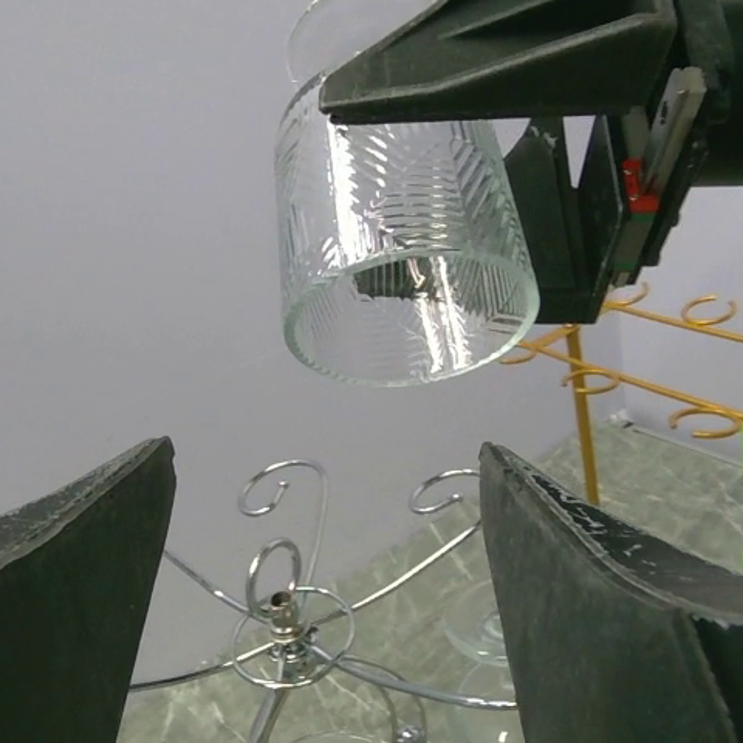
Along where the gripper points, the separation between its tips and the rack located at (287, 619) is 19 mm.
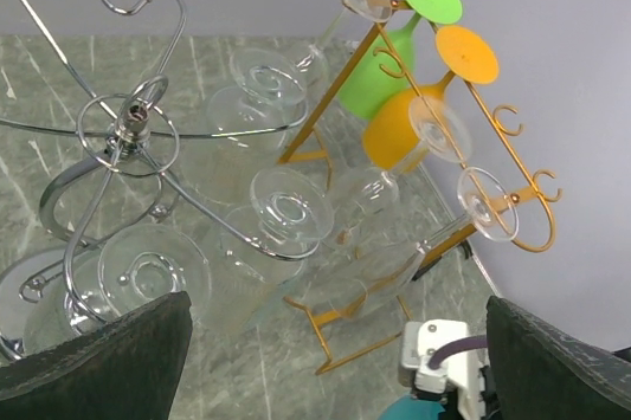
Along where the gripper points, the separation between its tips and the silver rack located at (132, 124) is 149 mm.
